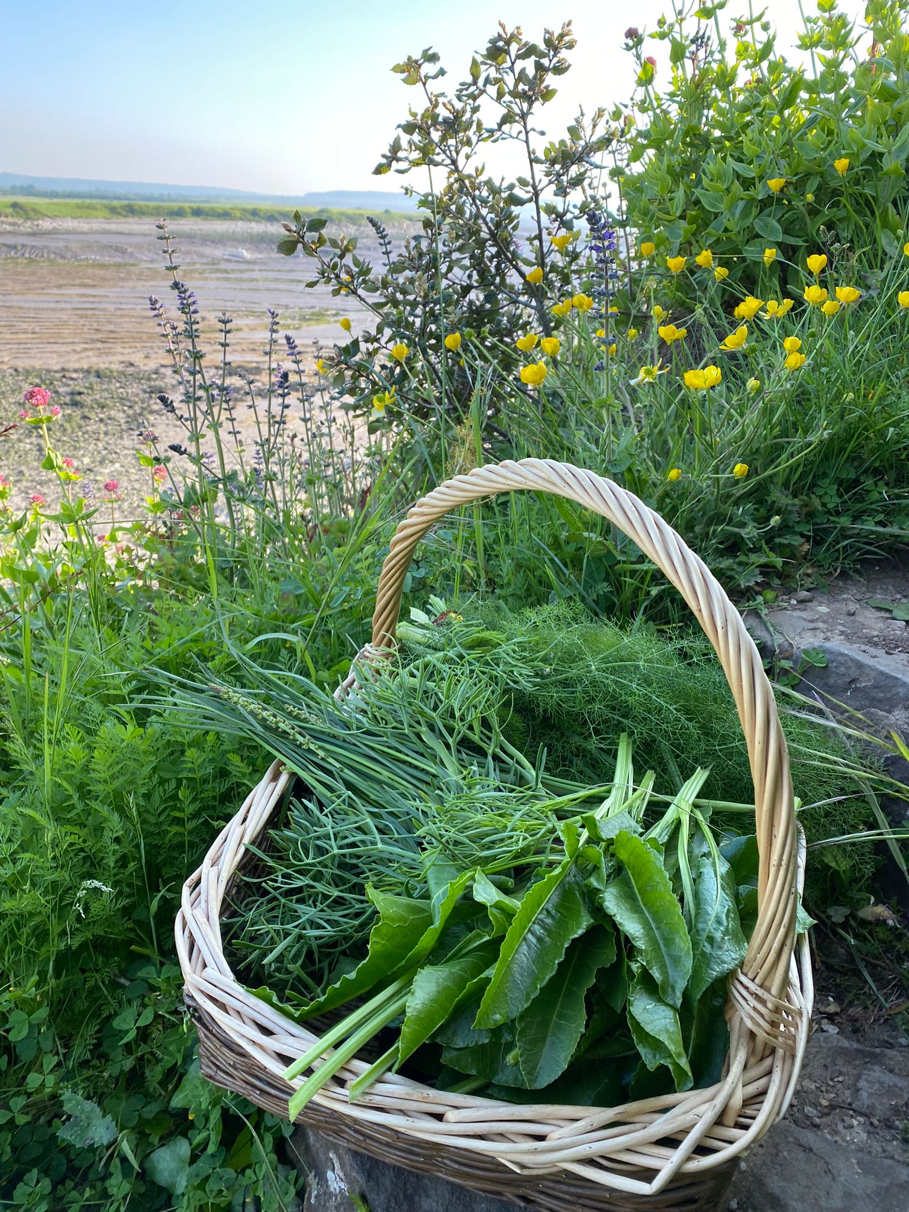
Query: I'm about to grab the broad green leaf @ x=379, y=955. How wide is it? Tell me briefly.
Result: 4.9 centimeters or so.
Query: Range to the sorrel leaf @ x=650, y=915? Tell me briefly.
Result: Close to 51.9 centimeters.
